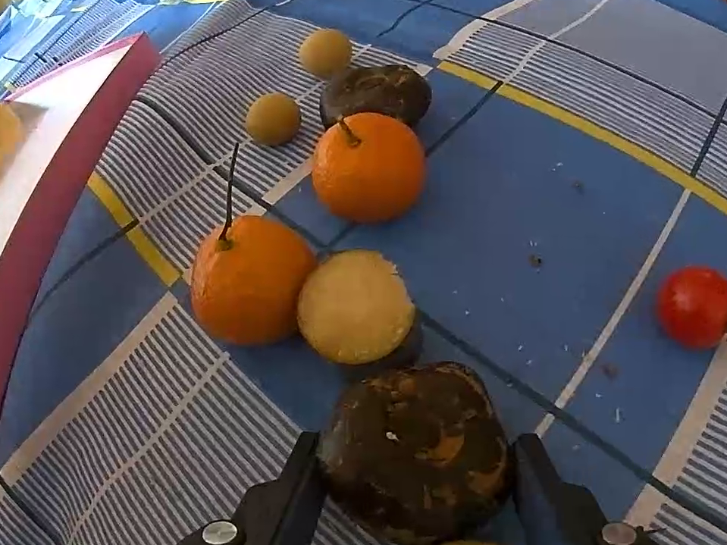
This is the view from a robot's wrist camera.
Which is narrower in reality: the dark brown round fruit located at (412, 448) or the pale yellow slice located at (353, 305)?
The pale yellow slice
To get to the pale yellow slice in this view, which way must the red fruit located at (699, 305) slide, left or right?
Left
Toward the red fruit located at (699, 305): must the dark brown round fruit located at (412, 448) shift left or right in the frame?
Right
The red fruit located at (699, 305) is the goal: which vertical direction on screen gets the dark brown round fruit located at (412, 448) there?
Up
In the image, to move the dark brown round fruit located at (412, 448) to the pale yellow slice, is the direction down or up?
Up
